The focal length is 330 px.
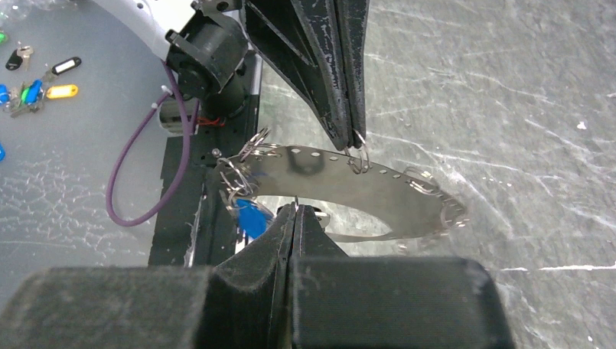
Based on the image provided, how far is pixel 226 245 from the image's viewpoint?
1.332 ft

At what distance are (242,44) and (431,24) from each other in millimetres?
318

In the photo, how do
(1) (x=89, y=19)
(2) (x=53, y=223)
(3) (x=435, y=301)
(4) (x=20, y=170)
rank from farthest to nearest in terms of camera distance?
(1) (x=89, y=19), (4) (x=20, y=170), (2) (x=53, y=223), (3) (x=435, y=301)

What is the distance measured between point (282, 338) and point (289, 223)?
55 mm

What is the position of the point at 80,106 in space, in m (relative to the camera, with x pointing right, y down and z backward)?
(-0.356, -0.107, -0.519)

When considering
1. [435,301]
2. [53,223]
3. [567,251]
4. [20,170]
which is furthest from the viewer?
[20,170]

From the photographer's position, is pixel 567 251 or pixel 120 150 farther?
pixel 120 150

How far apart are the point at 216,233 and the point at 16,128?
381 mm

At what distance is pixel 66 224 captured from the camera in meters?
0.437

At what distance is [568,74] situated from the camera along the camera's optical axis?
0.460 m

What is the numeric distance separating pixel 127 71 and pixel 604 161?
69.3 cm

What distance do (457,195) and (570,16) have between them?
1.194ft

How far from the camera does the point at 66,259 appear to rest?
1.369ft

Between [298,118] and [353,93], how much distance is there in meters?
0.338

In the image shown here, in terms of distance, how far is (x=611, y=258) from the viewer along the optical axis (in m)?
0.359

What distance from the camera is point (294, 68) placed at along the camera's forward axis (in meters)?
0.165

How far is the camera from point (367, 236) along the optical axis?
39.4 cm

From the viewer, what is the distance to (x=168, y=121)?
48.4 centimetres

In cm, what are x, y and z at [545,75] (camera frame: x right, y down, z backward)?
(33.9, -14.1, -46.3)

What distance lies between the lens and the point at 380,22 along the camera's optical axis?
53.4 cm

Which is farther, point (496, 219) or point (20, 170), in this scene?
point (20, 170)

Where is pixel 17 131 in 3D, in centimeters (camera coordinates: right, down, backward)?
(-44.7, -6.7, -51.2)
